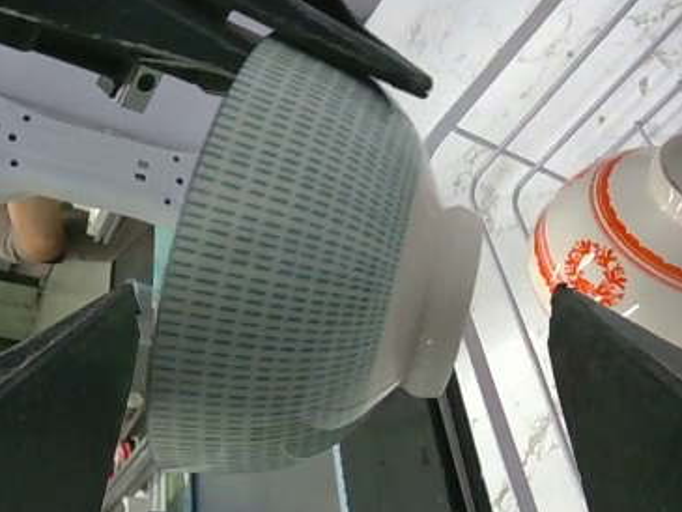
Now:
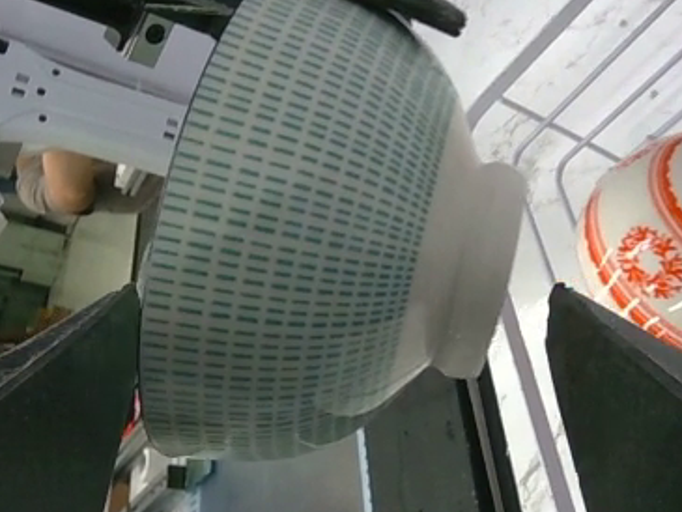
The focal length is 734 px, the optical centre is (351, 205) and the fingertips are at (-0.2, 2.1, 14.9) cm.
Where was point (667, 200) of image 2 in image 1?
[607, 215]
